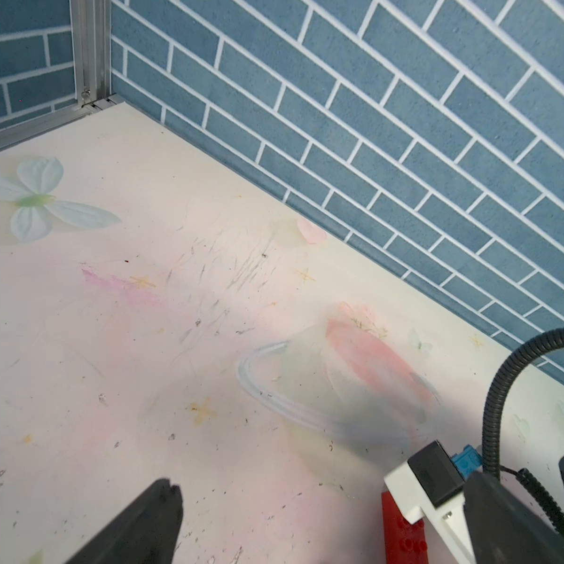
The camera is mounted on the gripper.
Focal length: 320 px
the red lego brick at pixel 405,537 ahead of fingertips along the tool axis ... 9.5 cm
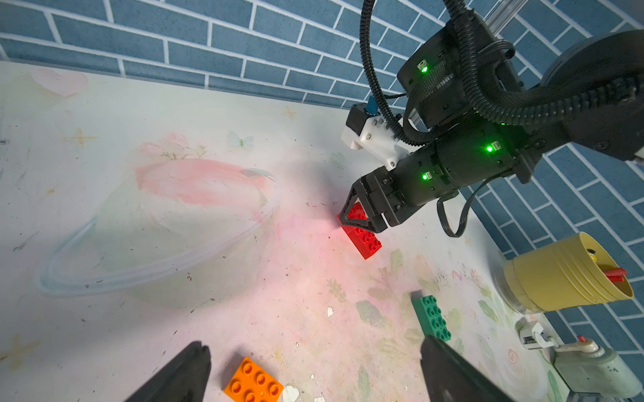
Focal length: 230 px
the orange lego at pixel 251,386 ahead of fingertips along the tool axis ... 6.0 cm
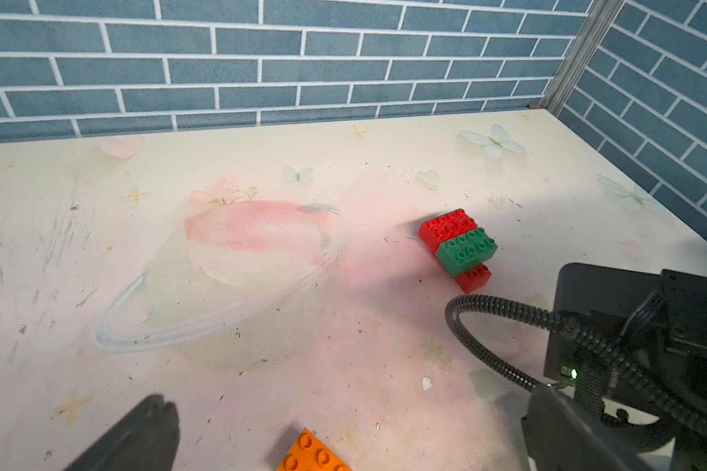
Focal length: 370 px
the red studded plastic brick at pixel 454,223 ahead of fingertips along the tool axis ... 30.8 cm
